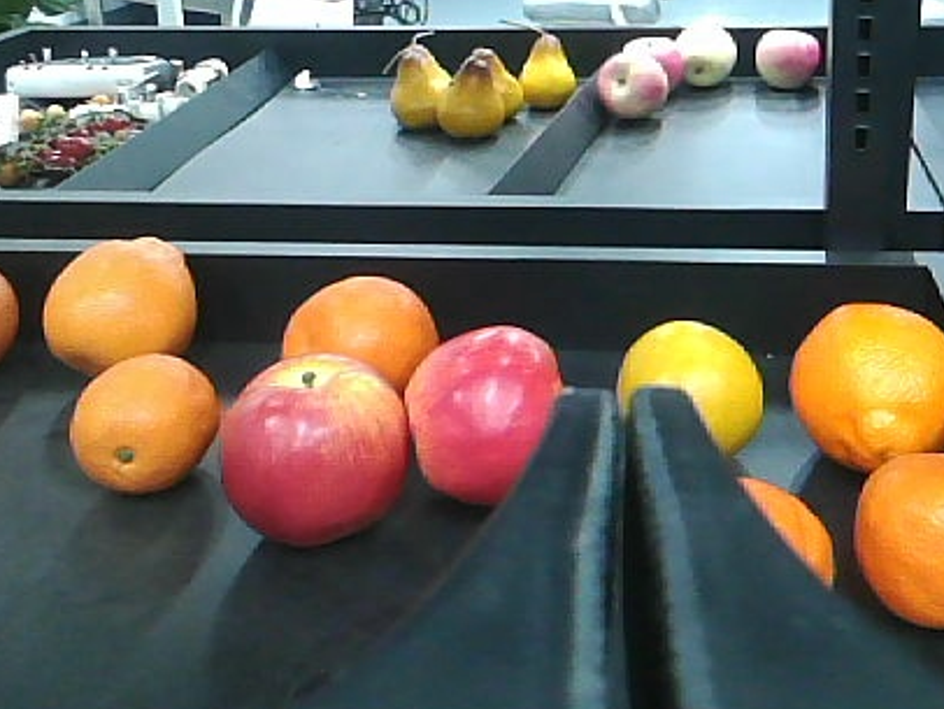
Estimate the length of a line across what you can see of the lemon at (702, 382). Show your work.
Physical span ≈ 8.0 cm
Edge pixels: (629, 351), (763, 409)
Span in the image = √((763 − 629)² + (409 − 351)²) = 146 px
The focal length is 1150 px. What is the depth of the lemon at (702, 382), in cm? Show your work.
Depth = focal length × physical span ÷ span in the image = 1150 × 8.0 ÷ 146 = 63.0 cm
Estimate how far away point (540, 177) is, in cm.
113.2
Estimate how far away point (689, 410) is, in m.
0.111
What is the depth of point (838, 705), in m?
0.065
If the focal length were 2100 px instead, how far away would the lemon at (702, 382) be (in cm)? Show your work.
Depth = focal length × physical span ÷ span in the image = 2100 × 8.0 ÷ 146 = 115.1 cm
